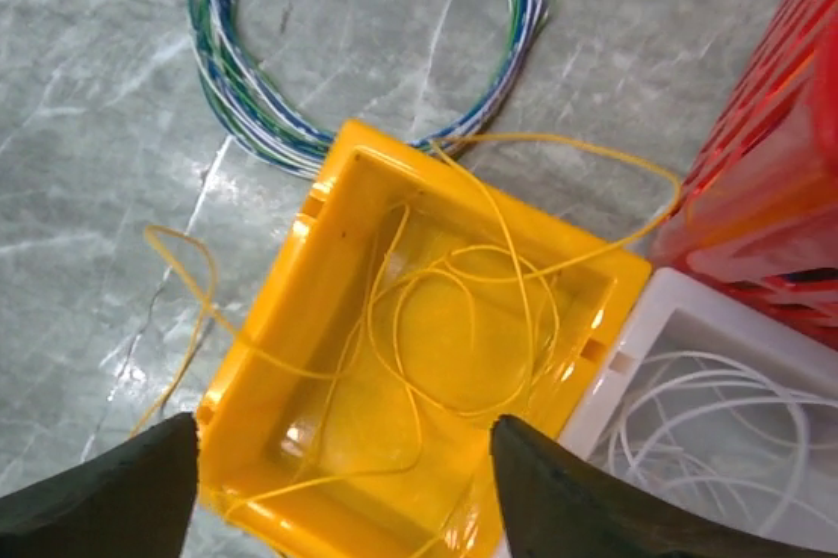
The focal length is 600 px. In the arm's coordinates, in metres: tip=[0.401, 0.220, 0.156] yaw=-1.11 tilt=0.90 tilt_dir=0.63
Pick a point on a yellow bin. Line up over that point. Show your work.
Yellow bin: pixel (403, 449)
Where the gripper would land: (418, 394)
Gap right in the image ≈ -0.008 m
Gap up in the image ≈ -0.027 m
Image right, in the arm's axes = (cos(yaw), sin(yaw)) = (cos(-1.11), sin(-1.11)) = (0.445, -0.896)
Image up, in the arm's axes = (-sin(yaw), cos(yaw)) = (0.896, 0.445)
Move = gap right × image right + gap up × image up = -0.008 × (0.445, -0.896) + (-0.027) × (0.896, 0.445) = (-0.028, -0.005) m
New position = tip + move = (0.401, 0.220) + (-0.028, -0.005) = (0.373, 0.215) m
Distance to move = √((-0.028)² + (-0.005)²) = 0.028 m
Lined up before moving (within 0.02 m)? 0.028 ≥ 0.02, so no
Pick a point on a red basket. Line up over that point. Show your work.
Red basket: pixel (752, 230)
Where the gripper would land: (418, 394)
Gap right in the image ≈ 0.093 m
Gap up in the image ≈ 0.045 m
Image right, in the arm's axes = (cos(yaw), sin(yaw)) = (cos(-1.11), sin(-1.11)) = (0.445, -0.896)
Image up, in the arm's axes = (-sin(yaw), cos(yaw)) = (0.896, 0.445)
Move = gap right × image right + gap up × image up = 0.093 × (0.445, -0.896) + 0.045 × (0.896, 0.445) = (0.082, -0.063) m
New position = tip + move = (0.401, 0.220) + (0.082, -0.063) = (0.483, 0.157) m
Distance to move = √(0.082² + (-0.063)²) = 0.103 m
Lined up before moving (within 0.02 m)? 0.103 ≥ 0.02, so no
